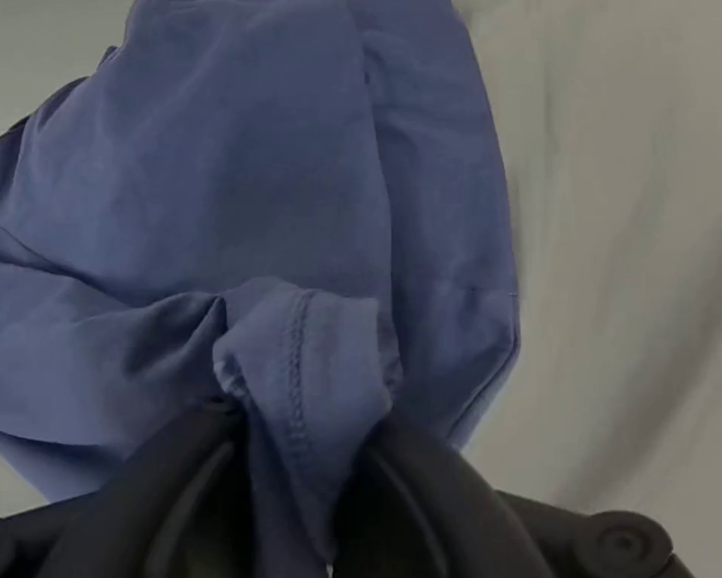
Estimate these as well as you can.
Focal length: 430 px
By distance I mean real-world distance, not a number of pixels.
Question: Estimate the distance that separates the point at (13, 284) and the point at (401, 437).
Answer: Somewhere around 183mm.

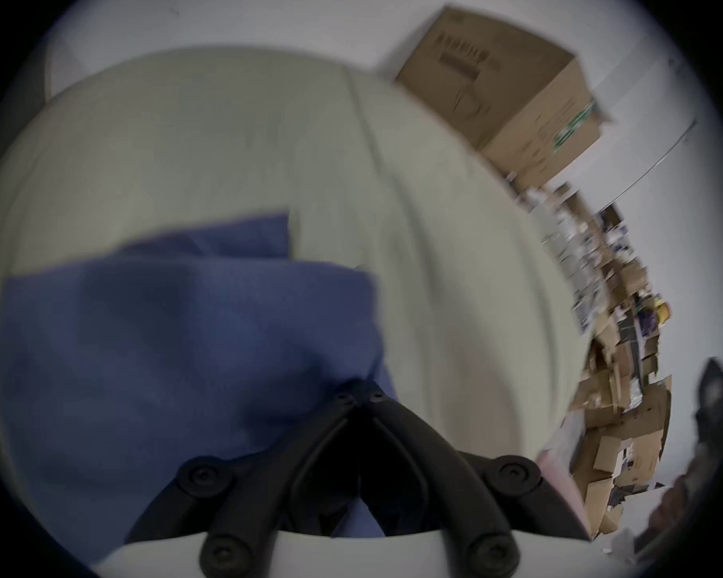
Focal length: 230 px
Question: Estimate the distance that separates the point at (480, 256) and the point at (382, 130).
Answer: Somewhere around 232mm.

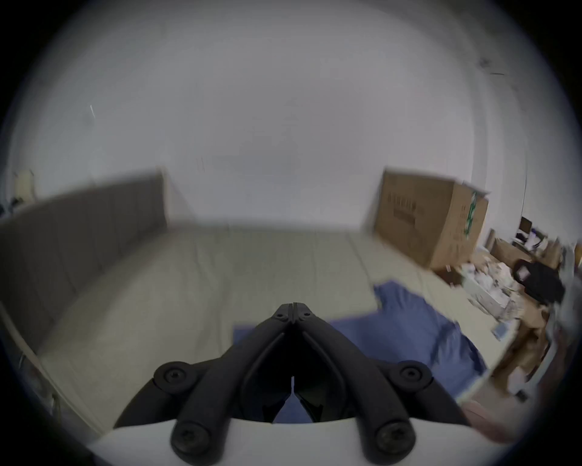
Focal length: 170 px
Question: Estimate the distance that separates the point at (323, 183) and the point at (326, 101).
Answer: Somewhere around 553mm.

